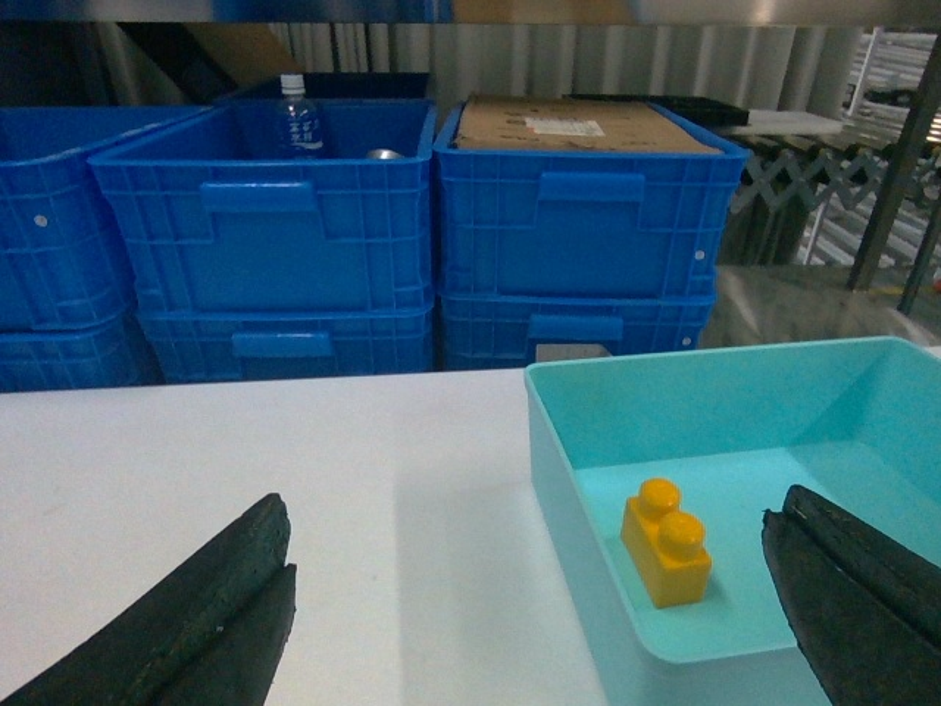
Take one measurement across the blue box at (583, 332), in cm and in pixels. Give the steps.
Actual size ≈ 29.7 cm
Edge pixels: (444, 332), (699, 332)
Apparent size = 699 − 444 = 255 px
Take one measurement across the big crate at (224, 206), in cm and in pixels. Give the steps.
Actual size ≈ 29.6 cm
Edge pixels: (113, 206), (428, 206)
Apparent size = 428 − 113 = 315 px
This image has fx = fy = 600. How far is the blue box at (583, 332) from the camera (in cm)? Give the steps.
Depth = focal length × actual size ÷ apparent size = 600 × 29.7 ÷ 255 = 69.9 cm
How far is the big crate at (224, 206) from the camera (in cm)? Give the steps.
Depth = focal length × actual size ÷ apparent size = 600 × 29.6 ÷ 315 = 56.4 cm
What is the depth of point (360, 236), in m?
0.589
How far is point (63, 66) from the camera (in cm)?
103.5
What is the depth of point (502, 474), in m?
0.489
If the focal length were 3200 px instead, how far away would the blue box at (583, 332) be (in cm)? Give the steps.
Depth = focal length × actual size ÷ apparent size = 3200 × 29.7 ÷ 255 = 372.7 cm
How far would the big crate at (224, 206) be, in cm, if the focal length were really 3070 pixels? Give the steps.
Depth = focal length × actual size ÷ apparent size = 3070 × 29.6 ÷ 315 = 288.5 cm
